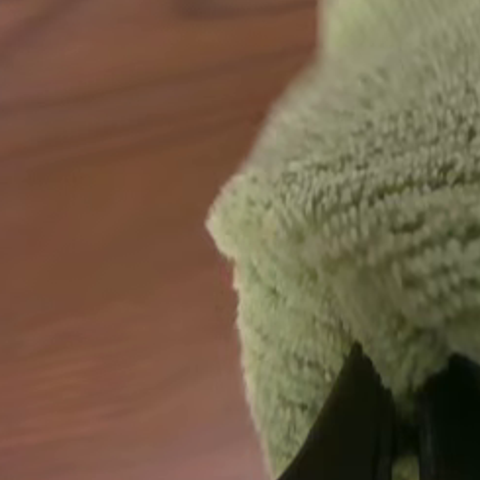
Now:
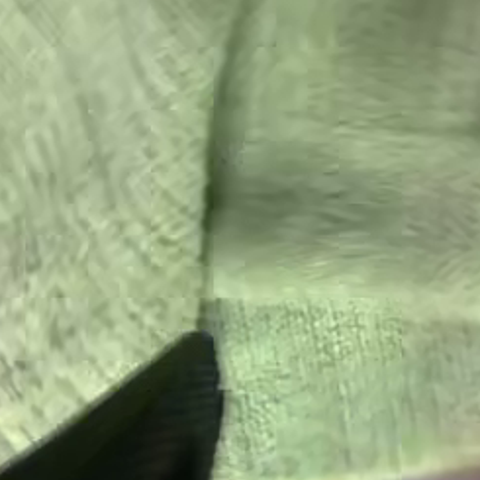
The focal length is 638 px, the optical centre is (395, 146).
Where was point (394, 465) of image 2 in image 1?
out of view
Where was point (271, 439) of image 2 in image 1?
out of view
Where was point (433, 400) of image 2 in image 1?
out of view
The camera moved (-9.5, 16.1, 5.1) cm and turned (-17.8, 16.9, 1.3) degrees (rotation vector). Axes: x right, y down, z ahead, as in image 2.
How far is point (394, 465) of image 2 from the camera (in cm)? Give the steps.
In image 1: out of view, so can't triangulate
Depth by eye ≈ 22.8 cm
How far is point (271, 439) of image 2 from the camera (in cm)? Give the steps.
In image 1: out of view, so can't triangulate
Depth by eye ≈ 22.2 cm
